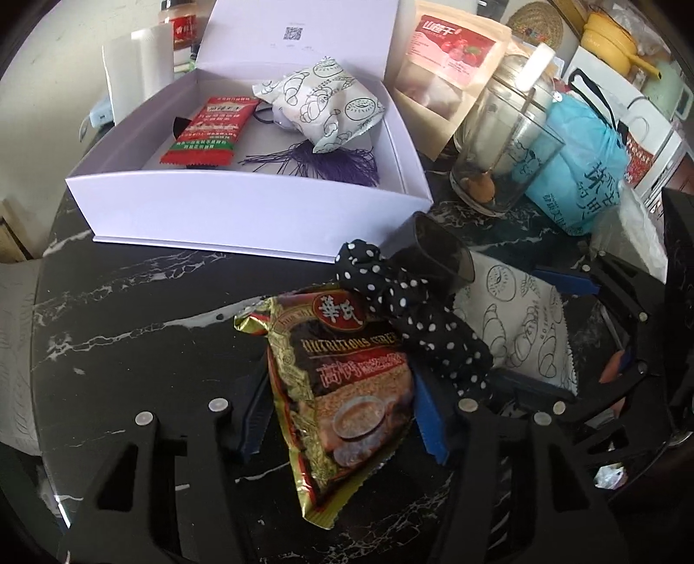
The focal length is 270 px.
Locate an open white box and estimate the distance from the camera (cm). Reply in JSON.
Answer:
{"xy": [243, 216], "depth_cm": 13.1}

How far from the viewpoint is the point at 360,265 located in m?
0.117

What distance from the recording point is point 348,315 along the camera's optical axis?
108 millimetres

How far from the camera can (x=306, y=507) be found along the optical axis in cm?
6.0

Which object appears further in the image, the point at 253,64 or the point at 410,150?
the point at 253,64

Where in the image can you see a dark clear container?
(438, 256)

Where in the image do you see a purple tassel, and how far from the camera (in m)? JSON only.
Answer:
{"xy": [329, 165], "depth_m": 0.211}

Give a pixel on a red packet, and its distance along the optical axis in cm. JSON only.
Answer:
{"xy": [213, 129], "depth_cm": 17.9}

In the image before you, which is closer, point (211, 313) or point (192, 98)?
point (211, 313)

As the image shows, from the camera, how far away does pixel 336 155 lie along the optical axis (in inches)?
8.65

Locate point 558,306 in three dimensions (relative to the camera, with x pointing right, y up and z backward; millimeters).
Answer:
(142, -17, -135)

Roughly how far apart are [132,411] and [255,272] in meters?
0.110

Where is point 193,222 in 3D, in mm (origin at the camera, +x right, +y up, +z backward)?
(-86, 33, -133)

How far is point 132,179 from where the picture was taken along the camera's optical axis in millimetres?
100

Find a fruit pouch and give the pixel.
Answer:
(446, 57)

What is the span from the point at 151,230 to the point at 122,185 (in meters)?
0.039

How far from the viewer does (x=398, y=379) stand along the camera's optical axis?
0.092 m

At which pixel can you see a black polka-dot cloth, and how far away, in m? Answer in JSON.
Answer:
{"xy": [416, 313], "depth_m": 0.105}

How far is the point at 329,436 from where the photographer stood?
0.241ft

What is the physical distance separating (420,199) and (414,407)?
95 millimetres

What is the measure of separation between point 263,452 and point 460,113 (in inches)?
12.76

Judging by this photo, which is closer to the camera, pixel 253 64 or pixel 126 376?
pixel 126 376

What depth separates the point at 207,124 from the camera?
0.183 meters
